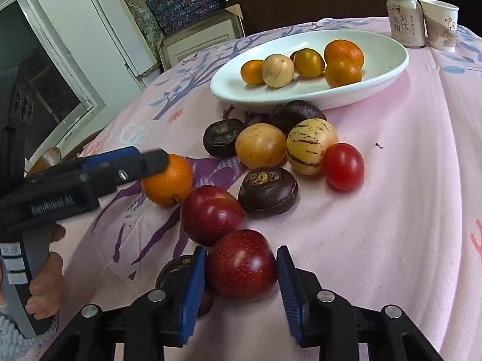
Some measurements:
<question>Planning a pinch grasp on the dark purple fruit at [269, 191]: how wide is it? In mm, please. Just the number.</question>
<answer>39</answer>
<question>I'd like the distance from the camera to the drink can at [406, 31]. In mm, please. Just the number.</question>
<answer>225</answer>
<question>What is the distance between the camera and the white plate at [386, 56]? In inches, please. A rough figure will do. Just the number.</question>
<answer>9</answer>
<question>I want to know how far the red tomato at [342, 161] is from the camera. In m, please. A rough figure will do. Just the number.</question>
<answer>0.13</answer>
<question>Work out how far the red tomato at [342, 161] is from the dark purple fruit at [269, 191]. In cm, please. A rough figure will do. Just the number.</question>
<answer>5</answer>
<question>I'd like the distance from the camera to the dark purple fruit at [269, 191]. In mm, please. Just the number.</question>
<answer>144</answer>
